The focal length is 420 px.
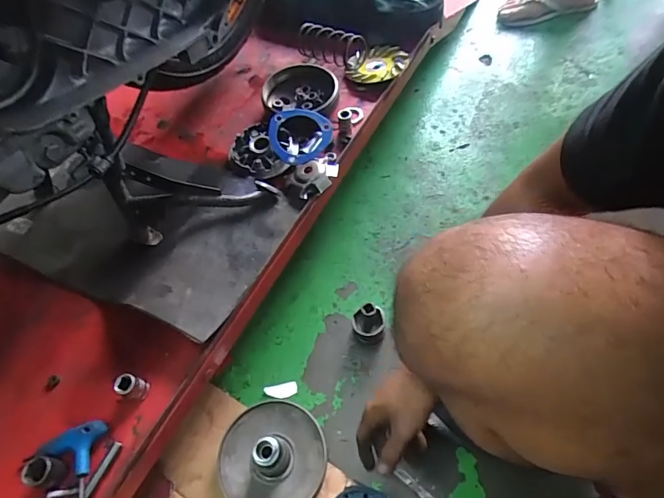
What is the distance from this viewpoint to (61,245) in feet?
2.067

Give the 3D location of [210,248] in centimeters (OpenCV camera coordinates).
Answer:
(-16.9, -0.1, 57.9)

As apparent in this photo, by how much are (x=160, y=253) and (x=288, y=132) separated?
10.79 inches

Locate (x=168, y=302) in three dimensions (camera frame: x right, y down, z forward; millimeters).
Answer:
(-203, 67, 519)

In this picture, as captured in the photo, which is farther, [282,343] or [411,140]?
[411,140]

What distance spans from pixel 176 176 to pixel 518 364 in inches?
25.38

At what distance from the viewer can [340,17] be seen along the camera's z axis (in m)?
0.846

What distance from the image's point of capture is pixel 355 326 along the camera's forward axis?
639 mm

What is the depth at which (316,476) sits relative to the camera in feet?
1.787

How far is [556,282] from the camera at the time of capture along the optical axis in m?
0.191

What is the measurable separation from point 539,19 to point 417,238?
70.4 cm

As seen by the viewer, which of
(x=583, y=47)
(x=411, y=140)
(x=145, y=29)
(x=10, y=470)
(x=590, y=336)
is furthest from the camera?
(x=583, y=47)

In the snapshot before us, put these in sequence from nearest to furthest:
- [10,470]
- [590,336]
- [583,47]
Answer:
[590,336], [10,470], [583,47]

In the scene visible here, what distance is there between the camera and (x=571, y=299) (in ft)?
0.618

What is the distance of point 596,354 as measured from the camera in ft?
0.616

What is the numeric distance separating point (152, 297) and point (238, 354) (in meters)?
0.196

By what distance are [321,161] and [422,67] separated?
0.481 m

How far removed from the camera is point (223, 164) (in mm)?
690

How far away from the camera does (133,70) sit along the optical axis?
0.504m

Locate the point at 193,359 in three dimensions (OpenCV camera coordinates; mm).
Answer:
(-174, 139, 524)

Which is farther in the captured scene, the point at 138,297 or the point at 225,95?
the point at 225,95

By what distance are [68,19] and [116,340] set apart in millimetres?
379

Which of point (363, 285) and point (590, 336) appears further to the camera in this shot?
point (363, 285)
